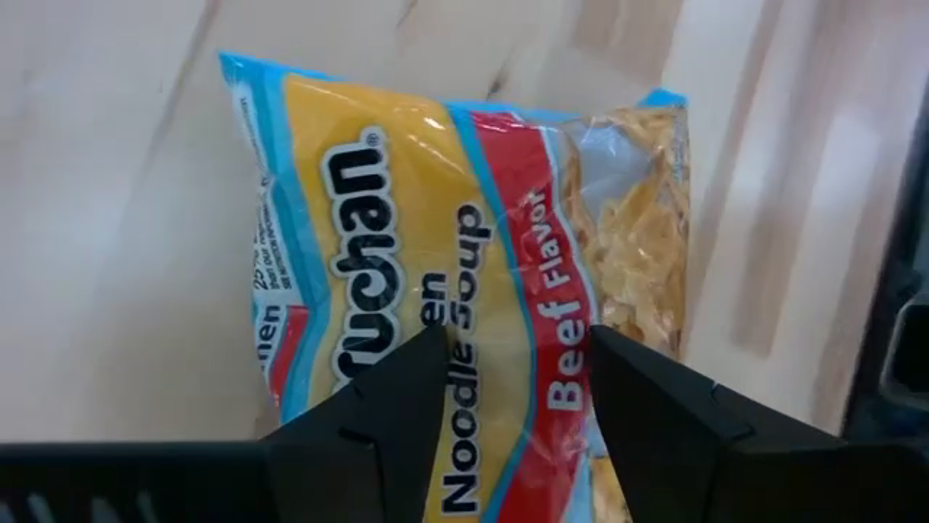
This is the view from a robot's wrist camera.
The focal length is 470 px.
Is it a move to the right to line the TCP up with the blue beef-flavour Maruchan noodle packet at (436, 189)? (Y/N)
N

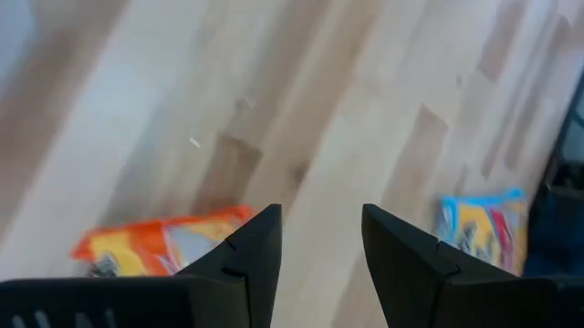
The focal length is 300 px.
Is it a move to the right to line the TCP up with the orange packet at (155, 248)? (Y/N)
N

